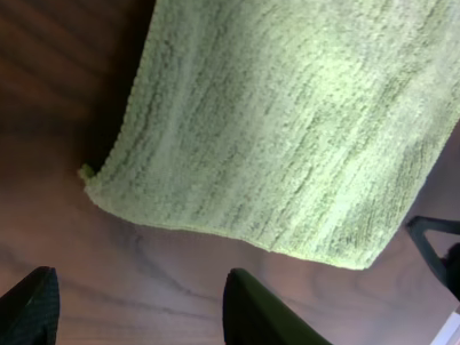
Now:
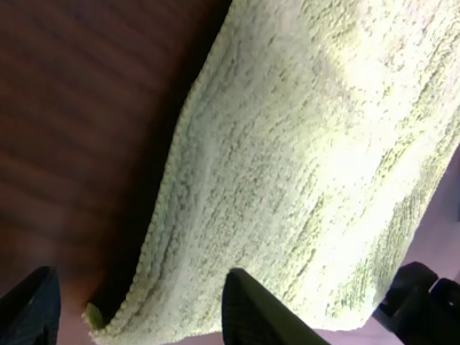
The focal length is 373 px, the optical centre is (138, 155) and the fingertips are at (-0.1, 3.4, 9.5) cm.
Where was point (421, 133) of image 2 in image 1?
[428, 62]
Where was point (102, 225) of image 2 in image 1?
[96, 82]
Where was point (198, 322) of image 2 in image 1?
[192, 215]
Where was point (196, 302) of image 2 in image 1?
[189, 191]
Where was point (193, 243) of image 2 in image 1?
[183, 123]
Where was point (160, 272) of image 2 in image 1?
[145, 123]
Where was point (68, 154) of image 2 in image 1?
[63, 4]
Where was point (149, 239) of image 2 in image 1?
[134, 91]
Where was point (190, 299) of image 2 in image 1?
[183, 187]
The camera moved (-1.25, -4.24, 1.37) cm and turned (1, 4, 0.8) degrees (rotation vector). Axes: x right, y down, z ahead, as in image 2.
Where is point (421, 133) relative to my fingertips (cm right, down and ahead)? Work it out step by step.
Match in image 1: (428, 62)
Lens distortion: small
Without the rotation = (428, 62) rotated by (-1, -4, -0.8) degrees = (386, 70)
Shift in y = 70 - 133 = -63 px
Pixels from centre = 70 - 155 = -85 px
Depth = (focal length * move down - pixels from centre * move ahead) / shift = (373 * (-4.24) - (-85) * 1.37) / (-63) = (-1581.52 - (-116.45)) / (-63) = -1465.07 / (-63) = 23.3 cm
Right of the camera ≈ 18.0 cm
Down from the camera ≈ -1.4 cm
Offset = (right, down, depth) - fingertips = (18.0, -1.4, 23.3) - (-0.1, 3.4, 9.5) = (18.1, -4.8, 13.8) cm
Between the fingers? no
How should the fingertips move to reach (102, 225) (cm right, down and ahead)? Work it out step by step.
Match in image 1: (96, 82)
Lens distortion: small
Without the rotation = (96, 82) rotated by (-1, -4, -0.8) degrees = (69, 89)
Shift in y = 89 - 225 = -136 px
Pixels from centre = 89 - 155 = -66 px
Depth = (focal length * move down - pixels from centre * move ahead) / shift = (373 * (-4.24) - (-66) * 1.37) / (-136) = (-1581.52 - (-90.42)) / (-136) = -1491.1 / (-136) = 11.0 cm
Right of the camera = (x - centre x) * depth / focal length = (102 - 138) * 11.0 / 373 = -1.1 cm
Down from the camera = (y - centre y) * depth / focal length = (225 - 155) * 11.0 / 373 = 2.1 cm
Offset = (right, down, depth) - fingertips = (-1.1, 2.1, 11.0) - (-0.1, 3.4, 9.5) = (-1.0, -1.3, 1.5) cm
Between the fingers? no
